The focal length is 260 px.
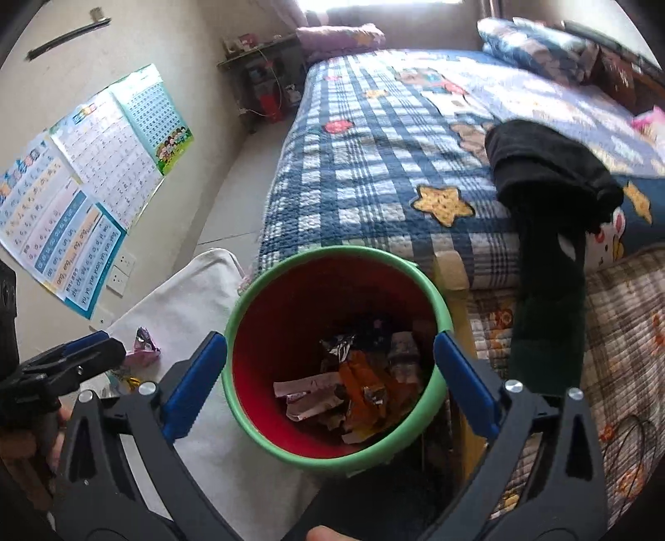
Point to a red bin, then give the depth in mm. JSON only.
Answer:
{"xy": [332, 291], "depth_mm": 344}

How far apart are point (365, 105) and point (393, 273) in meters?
0.603

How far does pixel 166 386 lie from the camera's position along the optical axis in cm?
6.5

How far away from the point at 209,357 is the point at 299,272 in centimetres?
22.7

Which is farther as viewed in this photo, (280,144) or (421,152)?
(280,144)

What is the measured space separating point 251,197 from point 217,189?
12.96 inches

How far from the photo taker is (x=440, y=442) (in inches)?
8.65

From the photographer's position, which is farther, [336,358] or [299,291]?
[336,358]

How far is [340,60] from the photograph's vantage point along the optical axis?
1.222 meters

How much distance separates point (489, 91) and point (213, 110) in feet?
5.530

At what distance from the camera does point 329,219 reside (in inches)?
14.48

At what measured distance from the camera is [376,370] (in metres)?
0.350

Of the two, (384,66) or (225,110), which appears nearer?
(384,66)

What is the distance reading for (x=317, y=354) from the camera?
15.66 inches

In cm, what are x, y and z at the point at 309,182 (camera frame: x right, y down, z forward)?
(-3.7, -14.0, 44.1)

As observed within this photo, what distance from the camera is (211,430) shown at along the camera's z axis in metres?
0.270

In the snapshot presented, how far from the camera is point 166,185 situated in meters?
1.043

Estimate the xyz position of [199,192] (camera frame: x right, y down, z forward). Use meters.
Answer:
(-0.766, -0.398, 1.314)
